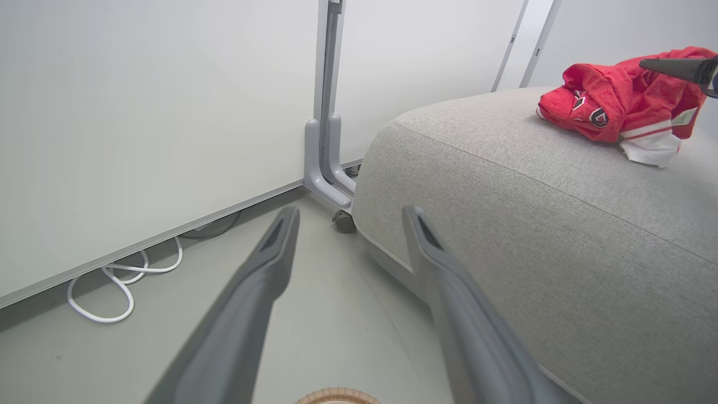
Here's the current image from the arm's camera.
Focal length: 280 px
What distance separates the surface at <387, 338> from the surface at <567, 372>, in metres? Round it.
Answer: About 0.27 m apart.
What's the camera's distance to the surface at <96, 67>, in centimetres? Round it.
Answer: That's 35 cm.
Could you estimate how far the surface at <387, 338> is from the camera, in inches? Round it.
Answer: 19 in from the camera.
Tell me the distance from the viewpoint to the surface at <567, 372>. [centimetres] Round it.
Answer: Close to 32 cm.
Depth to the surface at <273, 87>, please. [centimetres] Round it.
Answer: Roughly 56 cm.
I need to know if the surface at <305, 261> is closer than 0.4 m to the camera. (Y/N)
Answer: N
